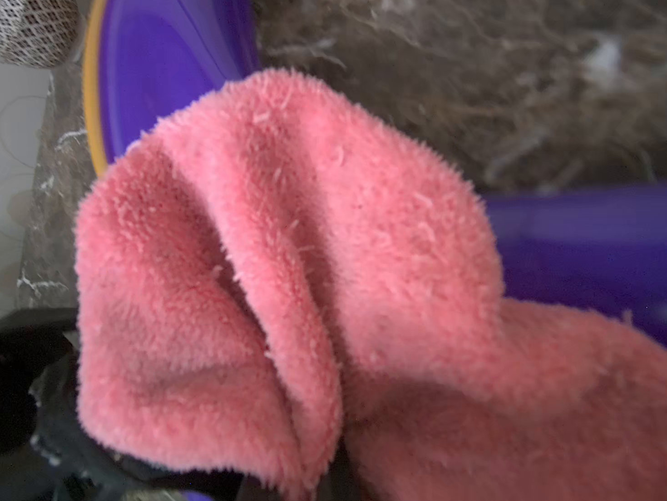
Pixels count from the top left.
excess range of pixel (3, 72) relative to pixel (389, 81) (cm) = 23.3
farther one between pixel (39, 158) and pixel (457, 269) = pixel (39, 158)
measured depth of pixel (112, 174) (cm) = 6.8
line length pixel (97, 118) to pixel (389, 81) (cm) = 12.6
